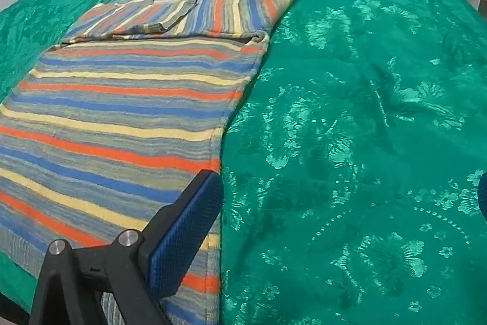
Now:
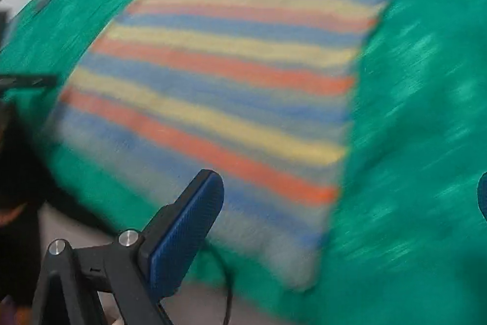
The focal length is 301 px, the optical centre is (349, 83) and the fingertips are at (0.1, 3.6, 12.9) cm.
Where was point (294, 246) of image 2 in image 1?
out of view
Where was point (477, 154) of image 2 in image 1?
[367, 214]
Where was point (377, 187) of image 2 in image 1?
[262, 268]
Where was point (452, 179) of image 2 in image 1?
[343, 247]
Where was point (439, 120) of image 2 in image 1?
[321, 186]
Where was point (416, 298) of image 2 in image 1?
out of view
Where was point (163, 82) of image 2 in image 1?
[49, 167]
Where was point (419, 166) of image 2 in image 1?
[304, 239]
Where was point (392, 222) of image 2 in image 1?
[284, 302]
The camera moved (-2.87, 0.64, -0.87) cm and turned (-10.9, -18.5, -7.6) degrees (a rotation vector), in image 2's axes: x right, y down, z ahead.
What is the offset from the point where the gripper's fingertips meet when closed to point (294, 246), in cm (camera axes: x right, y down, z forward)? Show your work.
In image 1: out of view, so can't triangulate
Estimated depth ≈ 16.3 cm
Right of the camera ≈ -3.4 cm
Down from the camera ≈ 10.0 cm
Offset = (right, down, depth) − fingertips = (-3.4, 10.0, 16.3) − (0.1, 3.6, 12.9) = (-3.5, 6.4, 3.4) cm
Between the fingers? no
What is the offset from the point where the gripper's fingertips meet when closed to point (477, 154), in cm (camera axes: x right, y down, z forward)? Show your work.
In image 1: (367, 214)
Lens distortion: too large to triangulate
Estimated depth ≈ 19.6 cm
Right of the camera ≈ 9.1 cm
Down from the camera ≈ 5.1 cm
Offset = (right, down, depth) − fingertips = (9.1, 5.1, 19.6) − (0.1, 3.6, 12.9) = (9.0, 1.5, 6.7) cm
Between the fingers? no
